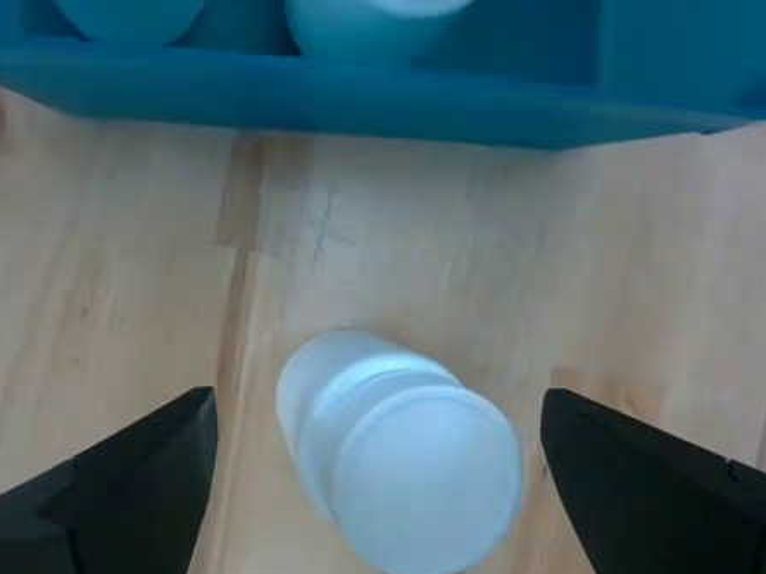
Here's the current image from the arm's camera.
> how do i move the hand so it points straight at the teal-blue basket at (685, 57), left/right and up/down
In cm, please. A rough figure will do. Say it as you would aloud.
eight centimetres right / seven centimetres up
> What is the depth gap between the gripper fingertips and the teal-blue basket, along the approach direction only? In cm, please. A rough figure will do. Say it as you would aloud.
seven centimetres
